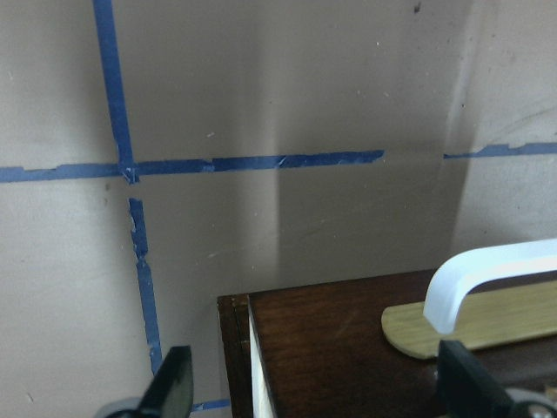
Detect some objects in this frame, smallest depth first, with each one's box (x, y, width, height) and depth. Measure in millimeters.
dark brown wooden box: [219, 271, 338, 147]; 213 mm
light wooden board: [381, 281, 176, 78]; 213 mm
blue tape: [93, 0, 46, 184]; 243 mm
blue tape: [0, 164, 121, 19]; 260 mm
blue tape: [138, 150, 247, 25]; 281 mm
blue tape: [129, 199, 34, 175]; 289 mm
blue tape: [444, 143, 113, 16]; 336 mm
blue tape: [192, 399, 39, 13]; 380 mm

